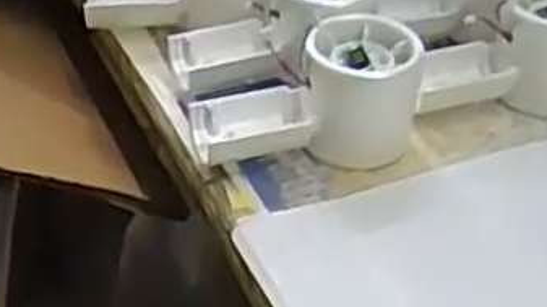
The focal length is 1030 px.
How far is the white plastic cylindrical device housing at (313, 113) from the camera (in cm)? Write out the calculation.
Edges: (190, 106), (416, 113)
Physical span ≈ 11.1 cm
Span in the image = √((416 − 190)² + (113 − 106)²) = 226 px
Depth = focal length × physical span / span in the image = 1030 × 11.1 / 226 = 50.6 cm
